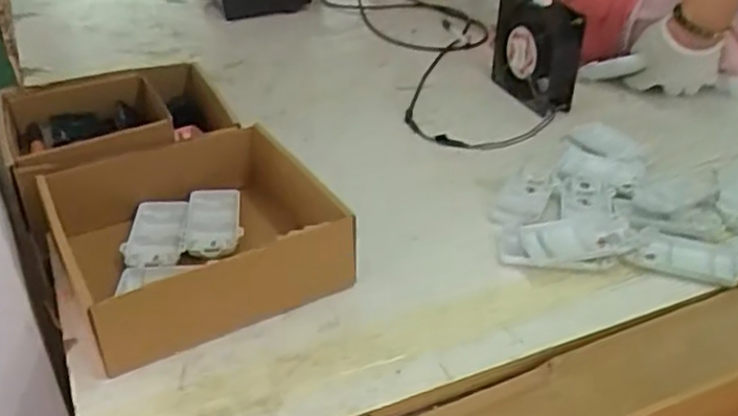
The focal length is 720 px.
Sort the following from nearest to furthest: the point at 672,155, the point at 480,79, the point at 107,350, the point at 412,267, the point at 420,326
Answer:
the point at 107,350, the point at 420,326, the point at 412,267, the point at 672,155, the point at 480,79

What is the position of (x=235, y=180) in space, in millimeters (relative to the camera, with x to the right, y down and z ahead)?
(-122, -25, 660)

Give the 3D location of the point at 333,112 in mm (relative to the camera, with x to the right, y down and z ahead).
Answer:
(-41, -112, 845)

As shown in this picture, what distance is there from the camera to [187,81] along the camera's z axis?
2.554 ft

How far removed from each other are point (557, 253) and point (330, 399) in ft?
0.760

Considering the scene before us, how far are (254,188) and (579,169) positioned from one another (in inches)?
12.70

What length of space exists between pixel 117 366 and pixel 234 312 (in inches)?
3.48

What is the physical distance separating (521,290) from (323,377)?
7.17 inches

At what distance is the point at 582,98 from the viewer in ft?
2.869

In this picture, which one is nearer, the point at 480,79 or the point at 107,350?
the point at 107,350

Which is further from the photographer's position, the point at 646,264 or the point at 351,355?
the point at 646,264

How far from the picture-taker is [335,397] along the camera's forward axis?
1.586ft

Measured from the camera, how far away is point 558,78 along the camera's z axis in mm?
839

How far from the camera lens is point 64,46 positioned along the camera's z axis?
96.4cm

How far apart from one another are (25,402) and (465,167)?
1.511 ft

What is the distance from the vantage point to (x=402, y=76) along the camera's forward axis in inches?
36.03

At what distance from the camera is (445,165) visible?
0.754 meters

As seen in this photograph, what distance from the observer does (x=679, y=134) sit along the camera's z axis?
801 millimetres

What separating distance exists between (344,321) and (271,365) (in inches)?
2.74

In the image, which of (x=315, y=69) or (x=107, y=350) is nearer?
(x=107, y=350)

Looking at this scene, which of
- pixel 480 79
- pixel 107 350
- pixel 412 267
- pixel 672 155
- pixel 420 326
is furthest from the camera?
pixel 480 79

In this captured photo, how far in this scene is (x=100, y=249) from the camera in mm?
632

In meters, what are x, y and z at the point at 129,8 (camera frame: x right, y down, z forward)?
(-0.364, -0.303, 1.098)
